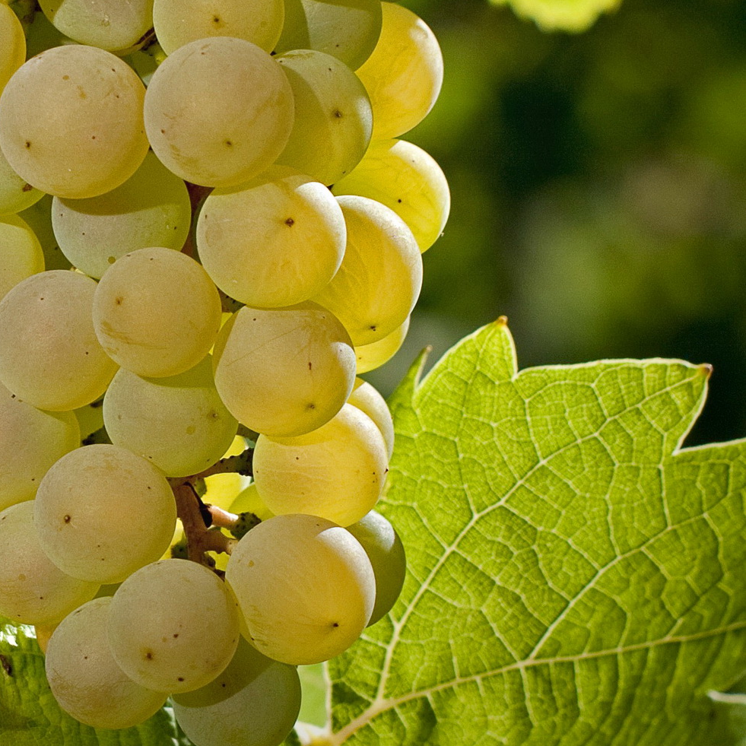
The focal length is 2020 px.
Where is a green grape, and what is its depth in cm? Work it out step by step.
Pixel: (74, 121)
Opposite edges: (54, 48), (92, 194)
Size in the image = √((92 − 54)² + (194 − 48)²) = 151 px
Real size ≈ 1.6 cm
Distance from the camera = focal length × real size ÷ size in the image = 2020 × 1.6 ÷ 151 = 21.4 cm
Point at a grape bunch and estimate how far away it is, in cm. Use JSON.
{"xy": [127, 40], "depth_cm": 22.1}
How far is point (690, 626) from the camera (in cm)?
26.5
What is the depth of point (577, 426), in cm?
26.7
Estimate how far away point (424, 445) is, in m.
0.271
